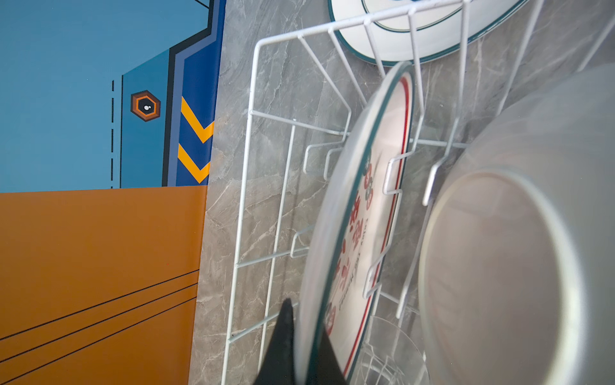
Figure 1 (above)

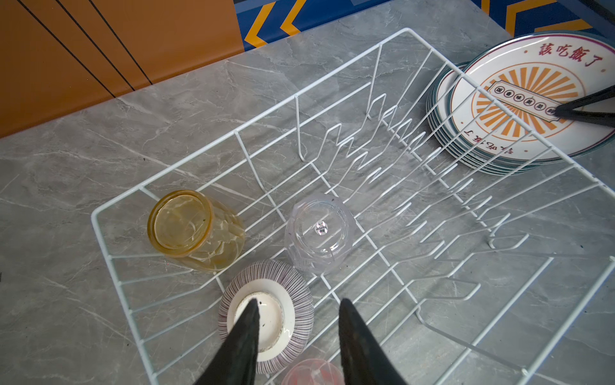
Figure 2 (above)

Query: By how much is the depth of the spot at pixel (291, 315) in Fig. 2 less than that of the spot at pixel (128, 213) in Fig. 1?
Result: 0.168 meters
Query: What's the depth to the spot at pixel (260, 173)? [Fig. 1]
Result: ~0.360 meters
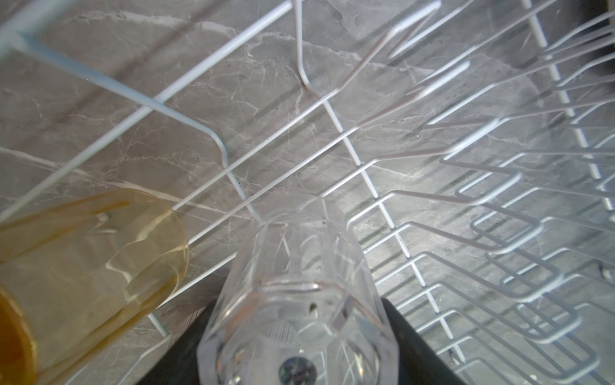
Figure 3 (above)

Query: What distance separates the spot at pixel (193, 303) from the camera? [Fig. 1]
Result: ~0.548 meters
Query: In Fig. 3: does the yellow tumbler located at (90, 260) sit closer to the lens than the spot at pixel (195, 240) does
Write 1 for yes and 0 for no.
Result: 1
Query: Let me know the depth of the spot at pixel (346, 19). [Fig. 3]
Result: ~0.162 meters
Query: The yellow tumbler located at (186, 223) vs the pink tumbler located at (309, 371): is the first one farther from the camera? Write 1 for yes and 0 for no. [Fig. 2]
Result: 0
